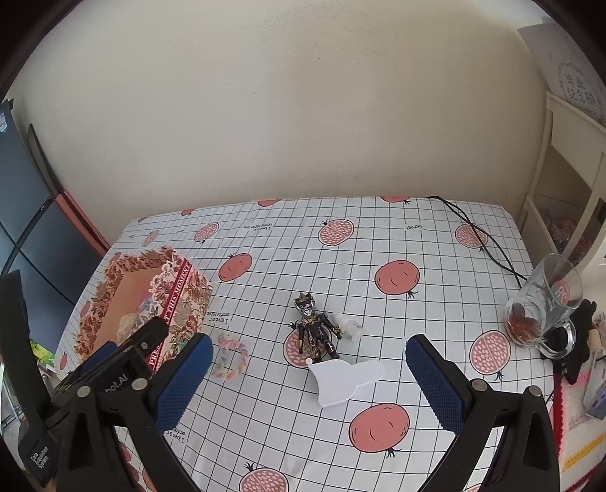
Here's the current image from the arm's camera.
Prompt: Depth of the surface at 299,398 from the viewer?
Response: 26.2 centimetres

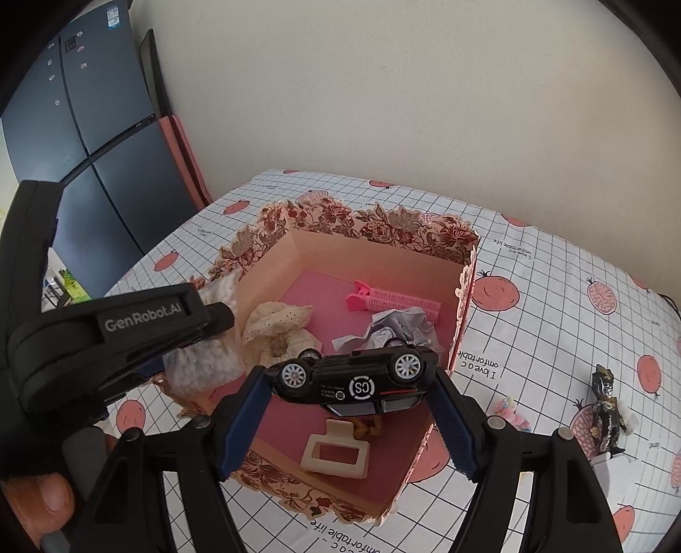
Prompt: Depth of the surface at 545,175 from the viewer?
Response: 33.6 centimetres

